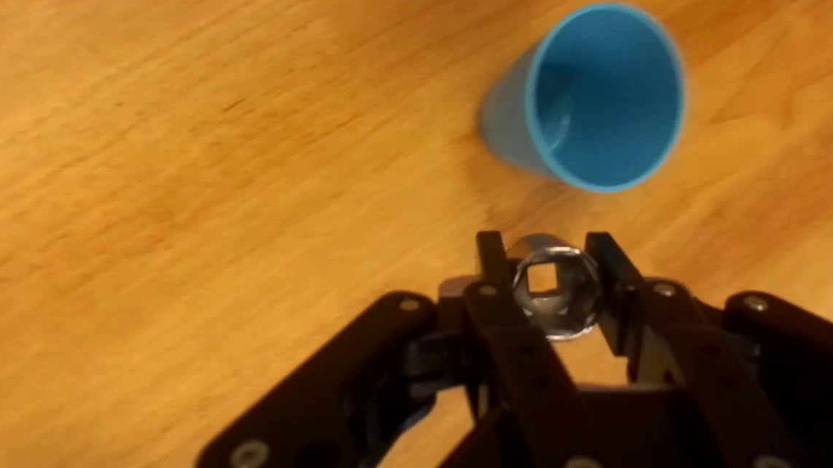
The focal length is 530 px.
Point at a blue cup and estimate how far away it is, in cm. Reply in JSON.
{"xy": [581, 111], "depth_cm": 28.2}
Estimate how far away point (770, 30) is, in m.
0.343
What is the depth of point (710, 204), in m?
0.339
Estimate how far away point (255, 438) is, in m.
0.081
